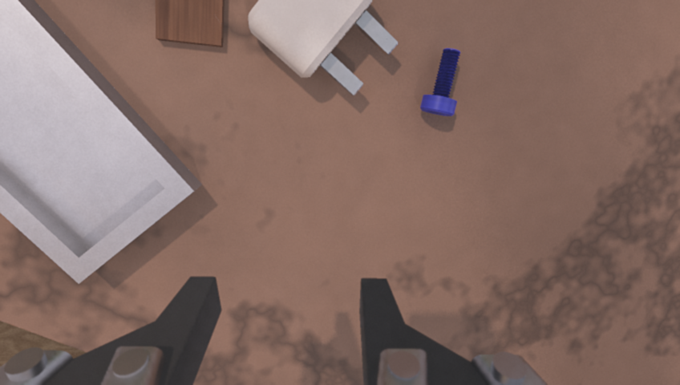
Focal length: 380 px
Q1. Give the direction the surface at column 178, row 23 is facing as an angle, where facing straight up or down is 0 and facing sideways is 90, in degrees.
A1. 0 deg

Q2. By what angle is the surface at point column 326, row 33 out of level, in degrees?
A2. 0 deg

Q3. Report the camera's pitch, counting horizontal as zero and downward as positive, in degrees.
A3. 76 deg

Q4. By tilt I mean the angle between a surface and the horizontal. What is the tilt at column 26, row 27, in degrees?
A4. 0 deg

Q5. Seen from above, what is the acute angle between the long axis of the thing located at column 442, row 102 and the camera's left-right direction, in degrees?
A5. 78 deg

